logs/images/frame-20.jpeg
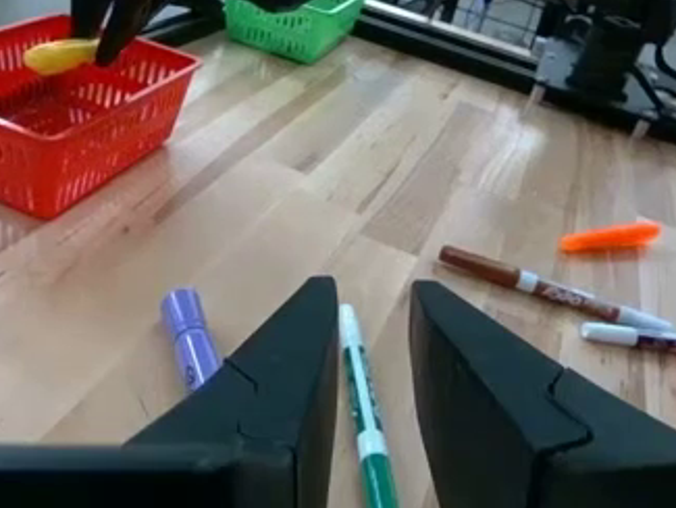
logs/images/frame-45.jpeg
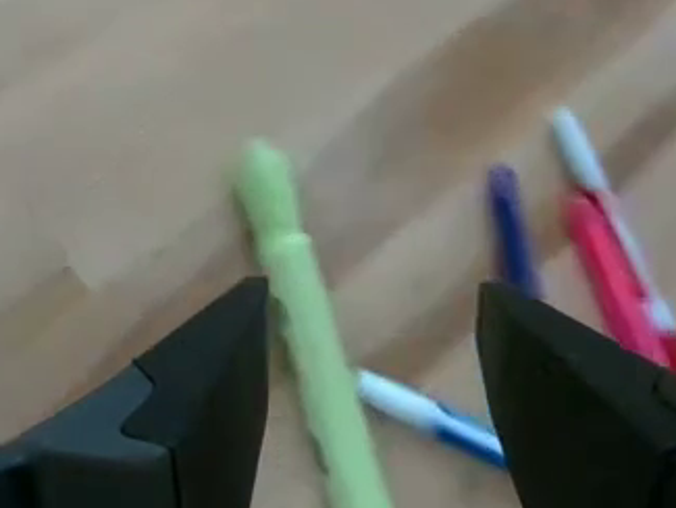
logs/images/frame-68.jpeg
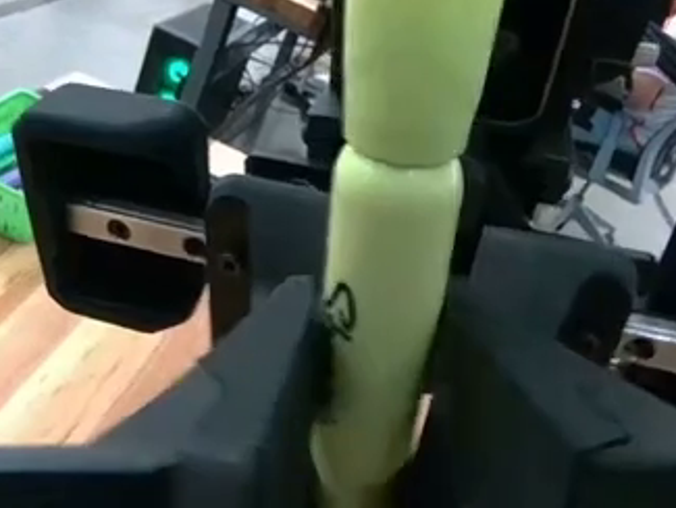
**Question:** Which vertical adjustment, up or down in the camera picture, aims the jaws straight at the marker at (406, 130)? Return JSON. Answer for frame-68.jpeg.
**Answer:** {"result": "up"}

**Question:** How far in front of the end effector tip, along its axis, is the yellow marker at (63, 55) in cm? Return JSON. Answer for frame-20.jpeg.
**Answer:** {"result_cm": 27.8}

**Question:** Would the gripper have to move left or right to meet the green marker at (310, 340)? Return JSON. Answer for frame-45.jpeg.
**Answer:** {"result": "left"}

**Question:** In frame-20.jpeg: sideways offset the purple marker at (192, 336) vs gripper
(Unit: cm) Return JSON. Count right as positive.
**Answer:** {"right_cm": -6.6}

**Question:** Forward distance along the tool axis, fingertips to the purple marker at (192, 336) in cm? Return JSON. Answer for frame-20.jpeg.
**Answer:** {"result_cm": 14.9}

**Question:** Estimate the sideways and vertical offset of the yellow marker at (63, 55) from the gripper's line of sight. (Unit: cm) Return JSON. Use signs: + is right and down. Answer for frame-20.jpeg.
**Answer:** {"right_cm": -15.5, "down_cm": -0.3}

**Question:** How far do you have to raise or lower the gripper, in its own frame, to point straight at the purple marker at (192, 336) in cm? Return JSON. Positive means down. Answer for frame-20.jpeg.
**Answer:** {"down_cm": 9.5}

